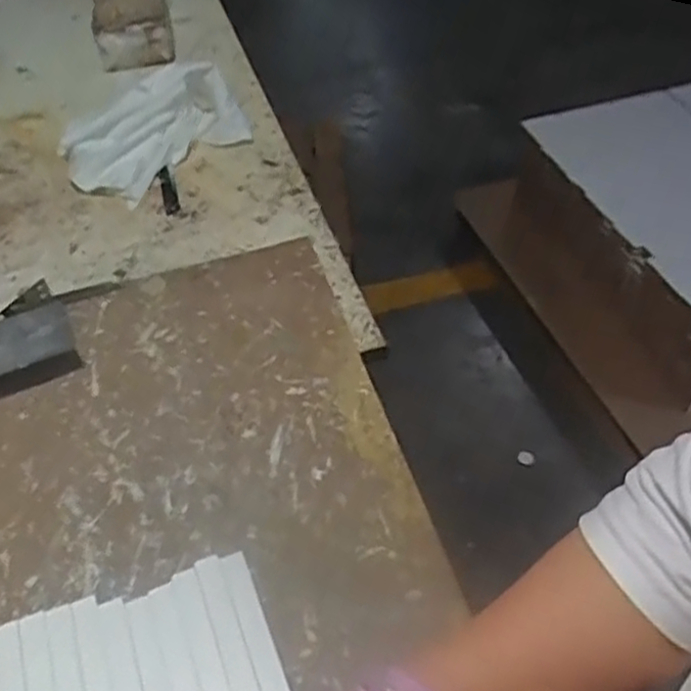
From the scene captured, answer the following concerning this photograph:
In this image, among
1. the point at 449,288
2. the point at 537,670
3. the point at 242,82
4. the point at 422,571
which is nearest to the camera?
the point at 537,670

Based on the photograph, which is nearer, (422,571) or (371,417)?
(422,571)

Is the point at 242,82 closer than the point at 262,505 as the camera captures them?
No

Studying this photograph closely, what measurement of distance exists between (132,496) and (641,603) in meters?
0.37

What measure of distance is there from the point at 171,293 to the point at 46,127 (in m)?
0.47

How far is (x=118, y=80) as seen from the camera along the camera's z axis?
108.1 centimetres

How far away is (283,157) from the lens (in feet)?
2.98

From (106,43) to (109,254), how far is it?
0.45 m

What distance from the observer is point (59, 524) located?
539mm

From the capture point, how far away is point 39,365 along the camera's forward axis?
25.24 inches

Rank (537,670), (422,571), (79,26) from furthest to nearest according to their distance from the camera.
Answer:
1. (79,26)
2. (422,571)
3. (537,670)

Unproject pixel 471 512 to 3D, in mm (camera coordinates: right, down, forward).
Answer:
(254, 336, 1475)

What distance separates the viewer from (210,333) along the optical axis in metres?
0.68

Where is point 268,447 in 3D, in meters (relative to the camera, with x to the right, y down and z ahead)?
(-0.060, 0.079, 0.569)

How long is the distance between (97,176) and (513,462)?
103.0 cm

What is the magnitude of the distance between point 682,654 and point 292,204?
24.18 inches

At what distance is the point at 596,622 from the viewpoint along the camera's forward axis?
340 millimetres

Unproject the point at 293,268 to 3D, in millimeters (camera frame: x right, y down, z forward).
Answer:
(-51, -76, 721)

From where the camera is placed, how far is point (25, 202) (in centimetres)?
86.2

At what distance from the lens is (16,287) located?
2.553ft

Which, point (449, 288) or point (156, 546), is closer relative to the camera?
point (156, 546)

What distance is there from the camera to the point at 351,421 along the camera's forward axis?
1.948 ft

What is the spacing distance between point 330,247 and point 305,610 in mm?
402
